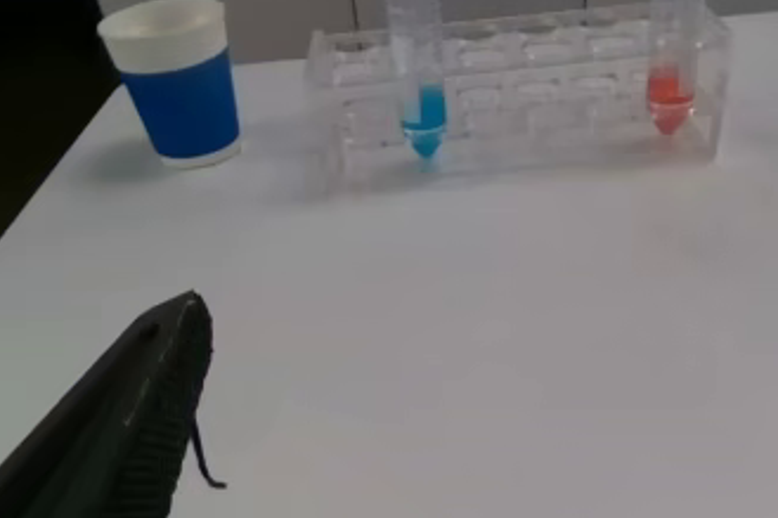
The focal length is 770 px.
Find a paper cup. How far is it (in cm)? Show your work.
Pixel: (171, 57)
Endpoints: (158, 1), (179, 166)
Size in the image = √((179 − 158)² + (166 − 1)²) = 166 px
Physical size ≈ 10.5 cm
Depth = focal length × physical size ÷ size in the image = 770 × 10.5 ÷ 166 = 48.7 cm
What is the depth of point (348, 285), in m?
0.392
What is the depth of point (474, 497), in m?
0.281
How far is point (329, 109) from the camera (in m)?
0.441
